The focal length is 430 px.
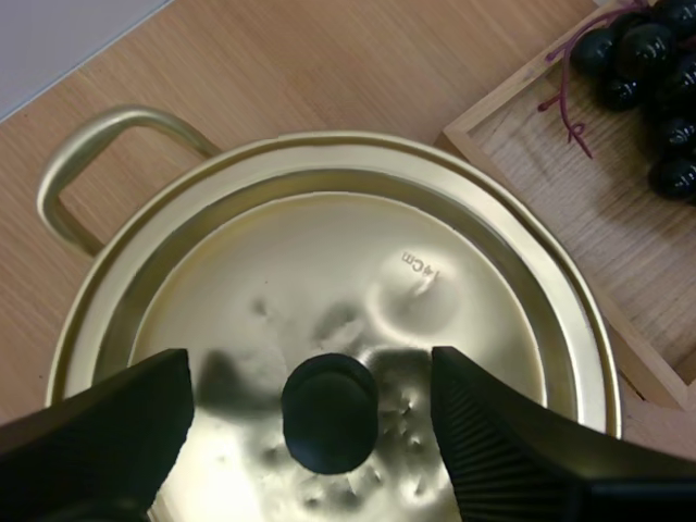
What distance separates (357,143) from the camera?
0.440ft

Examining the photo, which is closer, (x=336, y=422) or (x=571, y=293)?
(x=336, y=422)

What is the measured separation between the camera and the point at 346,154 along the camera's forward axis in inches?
5.30

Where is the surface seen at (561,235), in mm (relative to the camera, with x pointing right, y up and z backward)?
(98, 12, -200)

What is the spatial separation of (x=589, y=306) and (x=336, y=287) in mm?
79

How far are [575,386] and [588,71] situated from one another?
0.141m

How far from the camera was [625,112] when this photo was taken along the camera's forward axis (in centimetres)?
20.8

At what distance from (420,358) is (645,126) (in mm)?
175

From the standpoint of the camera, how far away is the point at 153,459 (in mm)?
97

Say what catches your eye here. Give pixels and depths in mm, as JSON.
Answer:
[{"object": "black knob", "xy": [328, 411], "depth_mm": 100}]

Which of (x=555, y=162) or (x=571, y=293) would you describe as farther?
(x=555, y=162)

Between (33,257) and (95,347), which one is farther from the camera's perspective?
(33,257)

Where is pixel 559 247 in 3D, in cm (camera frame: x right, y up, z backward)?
(6.5, 0.4, -13.3)

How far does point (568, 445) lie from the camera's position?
6.2 centimetres

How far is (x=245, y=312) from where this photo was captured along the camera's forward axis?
0.131m

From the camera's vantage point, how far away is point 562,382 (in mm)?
130

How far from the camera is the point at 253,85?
0.701 ft

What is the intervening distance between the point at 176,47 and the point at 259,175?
131 mm
